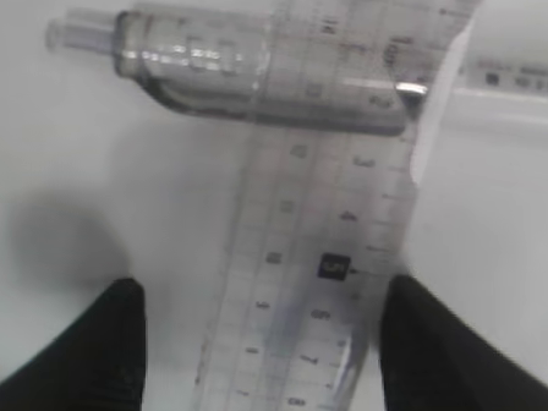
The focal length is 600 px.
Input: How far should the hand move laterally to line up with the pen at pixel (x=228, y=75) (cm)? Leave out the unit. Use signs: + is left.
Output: 0.6
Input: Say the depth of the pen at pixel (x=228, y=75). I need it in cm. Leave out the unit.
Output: 9.3
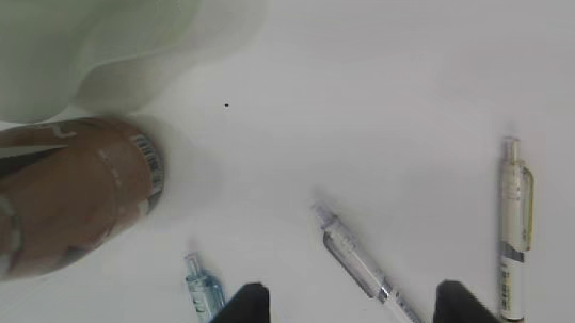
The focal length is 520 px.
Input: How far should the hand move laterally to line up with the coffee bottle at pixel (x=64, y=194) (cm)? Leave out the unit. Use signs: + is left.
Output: 10.2
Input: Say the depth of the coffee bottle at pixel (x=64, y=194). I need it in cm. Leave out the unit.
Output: 18.9
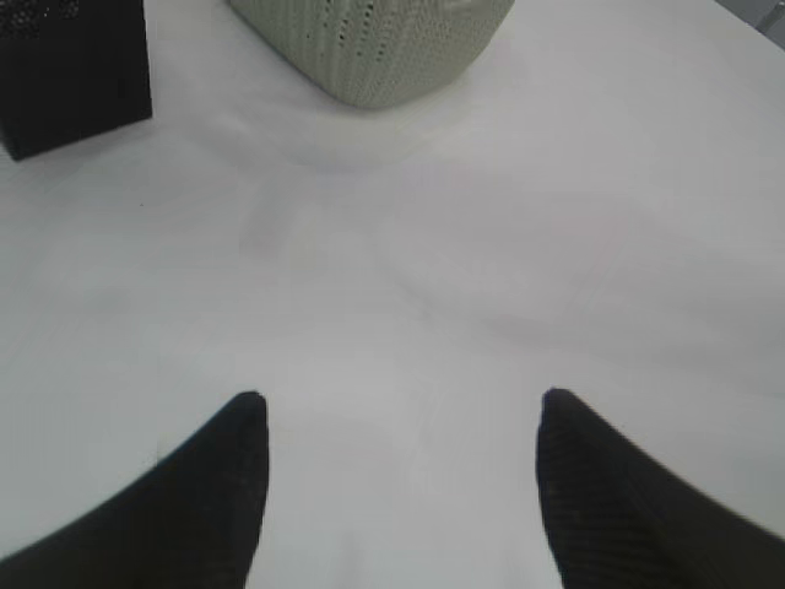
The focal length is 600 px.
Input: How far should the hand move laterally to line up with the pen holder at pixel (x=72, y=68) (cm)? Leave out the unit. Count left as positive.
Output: 14.7
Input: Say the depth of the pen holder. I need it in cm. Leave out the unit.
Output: 27.2
